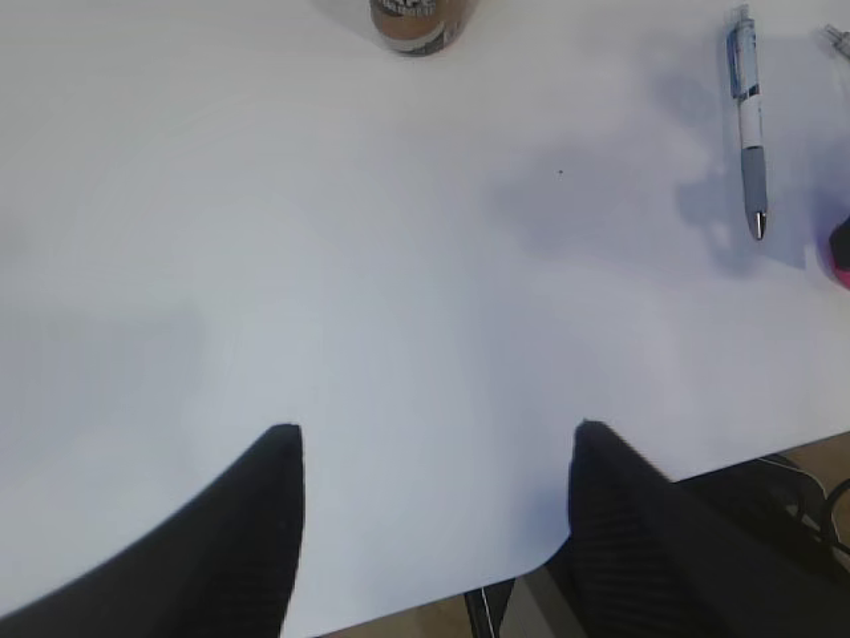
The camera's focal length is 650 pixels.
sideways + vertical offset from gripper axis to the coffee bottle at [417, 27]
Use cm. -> Left by 0.9 cm, up by 8.2 cm.
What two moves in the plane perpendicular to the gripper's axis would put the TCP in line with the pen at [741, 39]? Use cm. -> Right by 18.9 cm, up by 7.6 cm.
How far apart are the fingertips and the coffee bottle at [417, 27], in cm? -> 31.3 cm.
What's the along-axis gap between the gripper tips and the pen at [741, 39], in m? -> 0.334 m.
